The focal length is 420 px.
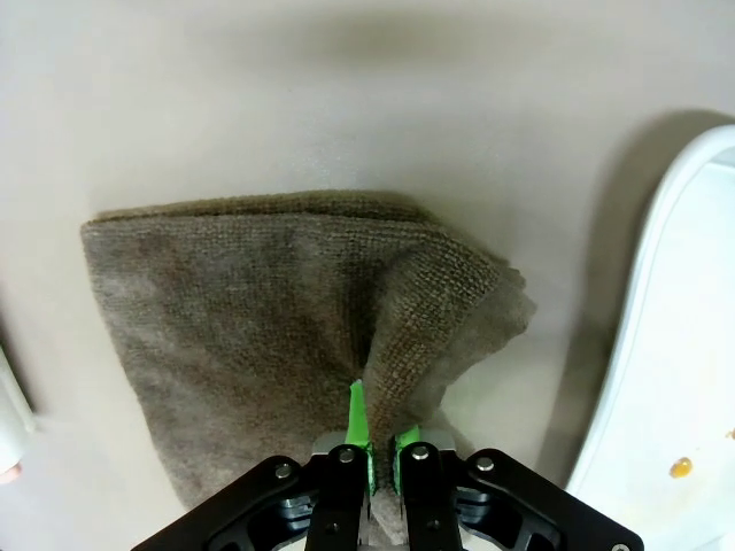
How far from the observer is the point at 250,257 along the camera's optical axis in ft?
0.434

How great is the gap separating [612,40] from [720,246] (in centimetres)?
9.9

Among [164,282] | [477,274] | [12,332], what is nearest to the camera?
[477,274]

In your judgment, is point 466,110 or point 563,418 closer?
point 466,110

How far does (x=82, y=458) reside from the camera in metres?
0.199

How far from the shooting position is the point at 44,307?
0.514ft

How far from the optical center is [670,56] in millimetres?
108

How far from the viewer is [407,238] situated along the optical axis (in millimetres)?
121

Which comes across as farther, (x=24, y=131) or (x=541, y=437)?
(x=541, y=437)

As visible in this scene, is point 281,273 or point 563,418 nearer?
point 281,273

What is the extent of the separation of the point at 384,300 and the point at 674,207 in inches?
4.49

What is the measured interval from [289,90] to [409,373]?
0.095 m

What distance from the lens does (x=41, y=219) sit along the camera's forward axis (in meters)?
0.140

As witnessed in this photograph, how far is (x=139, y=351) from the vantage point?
15.0 centimetres

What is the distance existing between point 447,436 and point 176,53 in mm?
149

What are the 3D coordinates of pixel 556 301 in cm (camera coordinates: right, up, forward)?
(7.1, -0.6, 14.8)

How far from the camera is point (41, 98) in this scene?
11.9cm

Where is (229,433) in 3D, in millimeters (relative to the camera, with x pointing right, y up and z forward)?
(-58, -62, 162)

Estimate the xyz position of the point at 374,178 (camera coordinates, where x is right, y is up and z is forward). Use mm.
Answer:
(2, 34, 133)

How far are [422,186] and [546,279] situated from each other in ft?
0.188

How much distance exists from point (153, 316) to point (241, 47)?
0.101 metres

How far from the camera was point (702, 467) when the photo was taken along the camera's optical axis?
0.621 feet

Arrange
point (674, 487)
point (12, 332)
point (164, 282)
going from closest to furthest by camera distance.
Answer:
point (164, 282)
point (12, 332)
point (674, 487)
